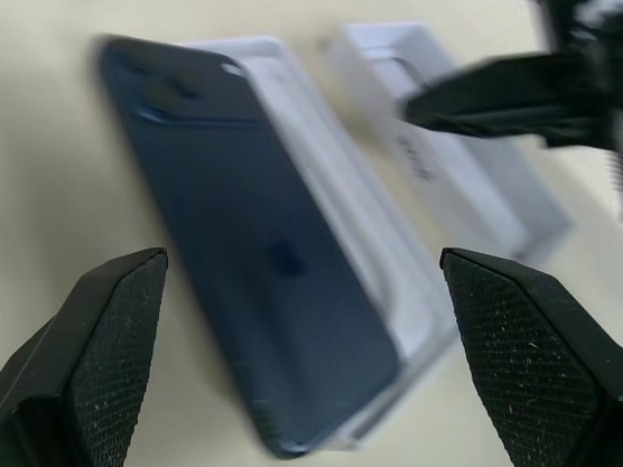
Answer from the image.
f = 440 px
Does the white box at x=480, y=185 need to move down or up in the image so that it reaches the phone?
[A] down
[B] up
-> A
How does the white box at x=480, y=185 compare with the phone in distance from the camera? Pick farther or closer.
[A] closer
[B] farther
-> B
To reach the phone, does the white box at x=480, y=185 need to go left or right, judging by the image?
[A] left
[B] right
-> A
